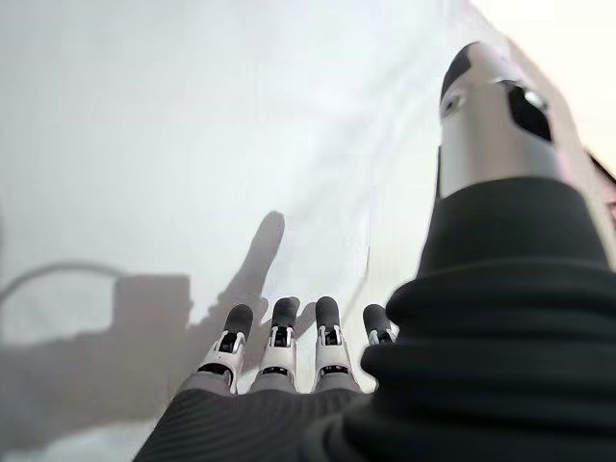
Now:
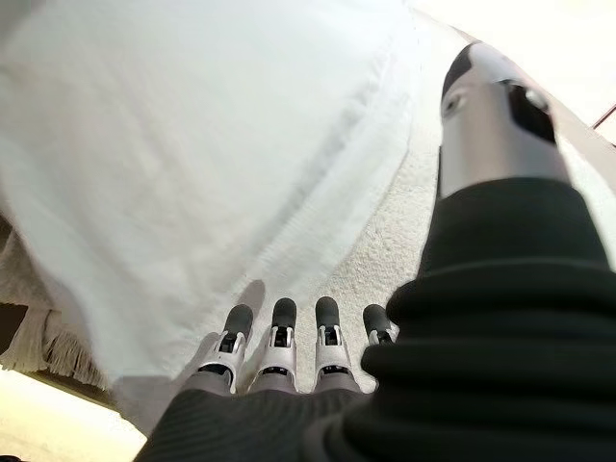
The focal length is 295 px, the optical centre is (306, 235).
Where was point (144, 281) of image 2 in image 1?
out of view
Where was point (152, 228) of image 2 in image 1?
out of view
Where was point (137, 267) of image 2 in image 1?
out of view
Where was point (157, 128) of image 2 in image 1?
out of view
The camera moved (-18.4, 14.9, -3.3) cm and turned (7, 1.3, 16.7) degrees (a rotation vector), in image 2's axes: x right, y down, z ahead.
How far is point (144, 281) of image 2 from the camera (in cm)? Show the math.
Same point in image 1: out of view, so can't triangulate
Estimated depth ≈ 18.4 cm
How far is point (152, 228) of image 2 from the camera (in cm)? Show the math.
Same point in image 1: out of view, so can't triangulate
Estimated depth ≈ 18.5 cm
